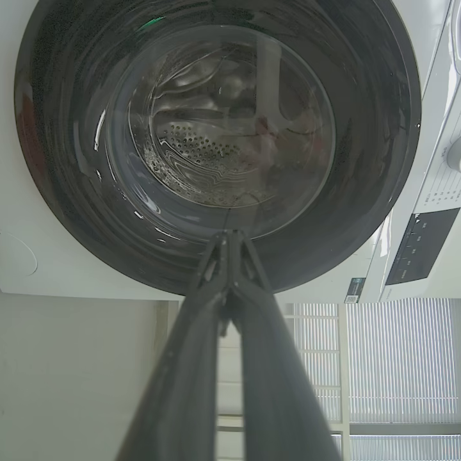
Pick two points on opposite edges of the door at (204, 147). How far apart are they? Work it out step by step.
Physical span ~ 49.5 cm
Opposite edges: (21, 147), (415, 147)
Span in the image = 415 - 21 = 394 px
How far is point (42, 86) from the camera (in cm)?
36.1
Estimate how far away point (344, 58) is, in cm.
34.6
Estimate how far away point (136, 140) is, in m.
0.482
